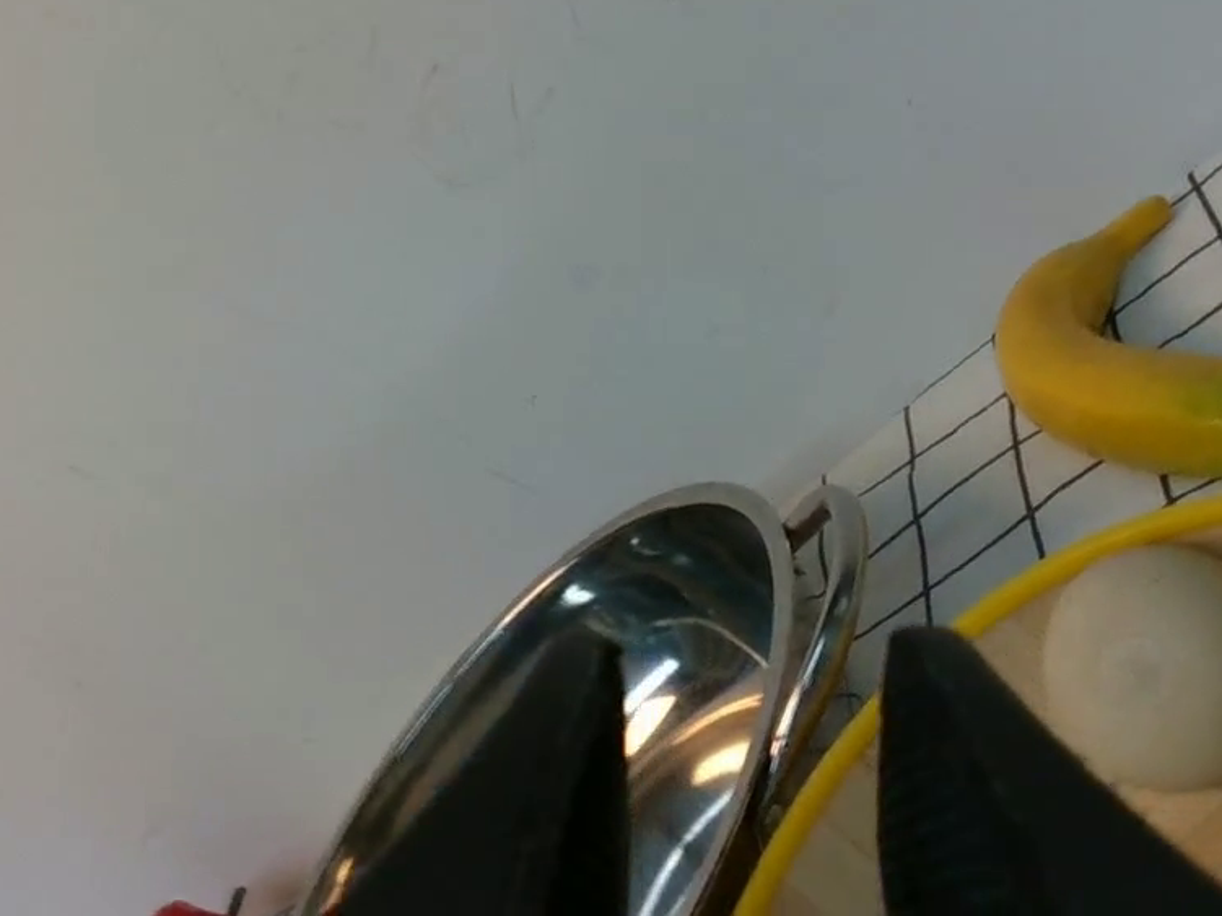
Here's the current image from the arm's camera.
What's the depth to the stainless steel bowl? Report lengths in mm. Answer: 517
